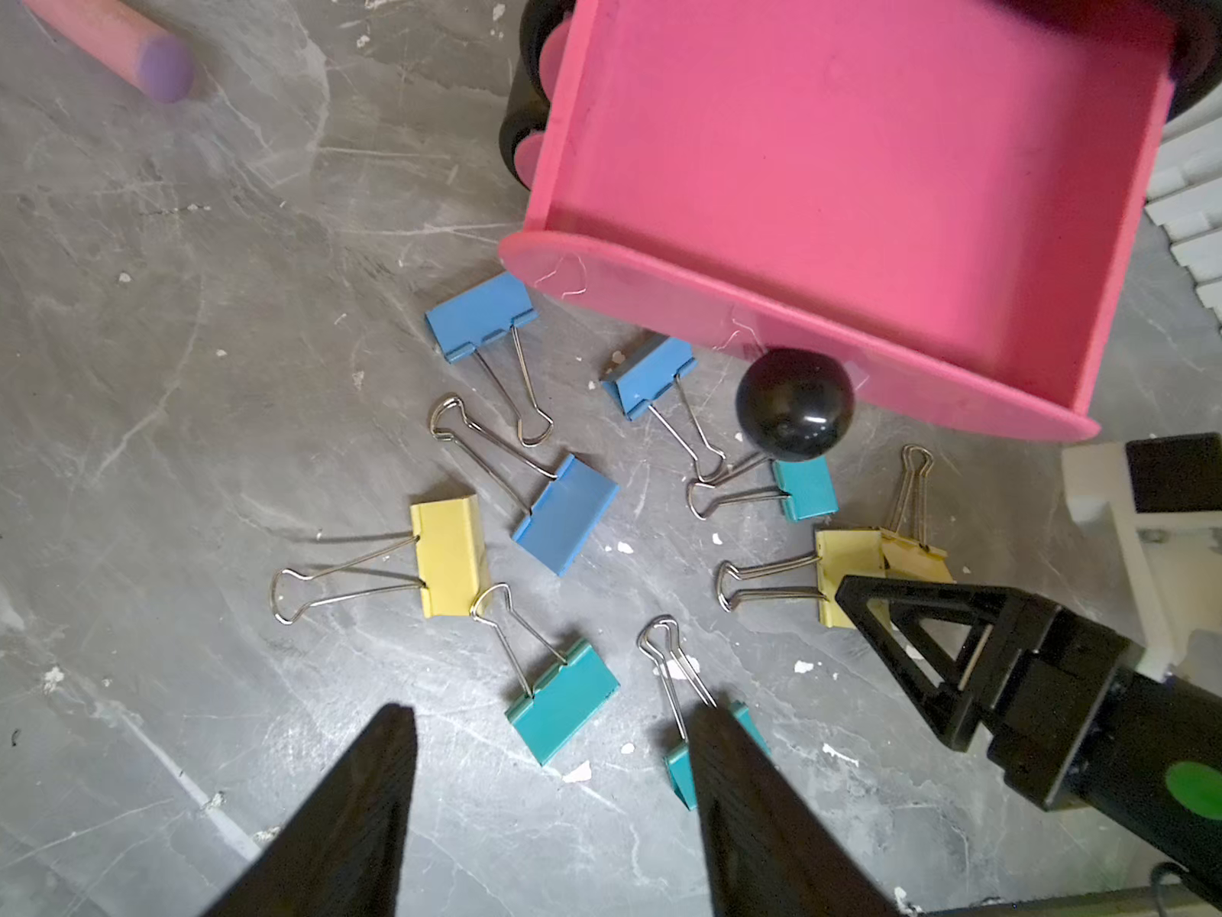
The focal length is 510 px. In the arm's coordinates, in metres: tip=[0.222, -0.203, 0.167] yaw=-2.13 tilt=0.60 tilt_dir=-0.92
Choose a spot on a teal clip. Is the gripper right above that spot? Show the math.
Teal clip: pixel (554, 708)
Spot straight below the gripper: (472, 592)
Offset right in the image ≈ 0.040 m
Offset up in the image ≈ -0.054 m
Image right, in the arm's axes = (cos(yaw), sin(yaw)) = (cos(-2.13), sin(-2.13)) = (-0.531, -0.848)
Image up, in the arm's axes = (-sin(yaw), cos(yaw)) = (0.848, -0.531)
Move = offset right × image right + offset up × image up = 0.040 × (-0.531, -0.848) + (-0.054) × (0.848, -0.531) = (-0.067, -0.005) m
Goal = tip + move = (0.222, -0.203) + (-0.067, -0.005) = (0.155, -0.208) m
Length of the move = √((-0.067)² + (-0.005)²) = 0.067 m
Lined up (within 0.02 m)? 0.067 ≥ 0.02, so no
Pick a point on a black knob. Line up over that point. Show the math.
Black knob: pixel (793, 399)
Spot straight below the gripper: (472, 592)
Offset right in the image ≈ 0.071 m
Offset up in the image ≈ 0.064 m
Image right, in the arm's axes = (cos(yaw), sin(yaw)) = (cos(-2.13), sin(-2.13)) = (-0.531, -0.848)
Image up, in the arm's axes = (-sin(yaw), cos(yaw)) = (0.848, -0.531)
Move = offset right × image right + offset up × image up = 0.071 × (-0.531, -0.848) + 0.064 × (0.848, -0.531) = (0.017, -0.094) m
Goal = tip + move = (0.222, -0.203) + (0.017, -0.094) = (0.239, -0.297) m
Length of the move = √(0.017² + (-0.094)²) = 0.096 m
Lined up before moving (within 0.02 m)? 0.096 ≥ 0.02, so no
